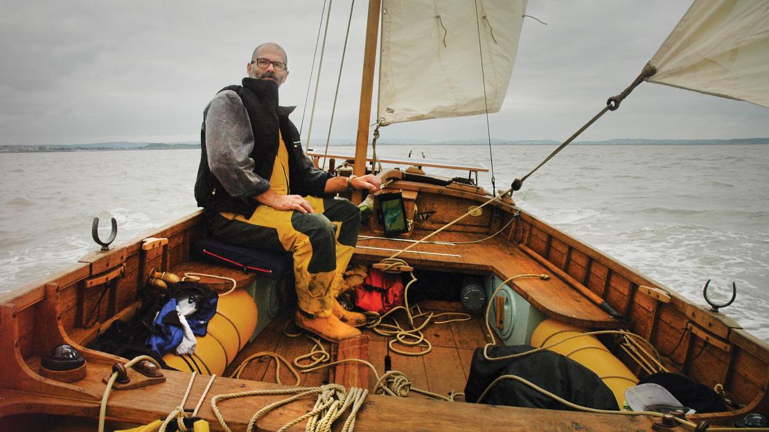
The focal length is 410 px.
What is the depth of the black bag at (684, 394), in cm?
137.6
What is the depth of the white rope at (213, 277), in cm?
203.9
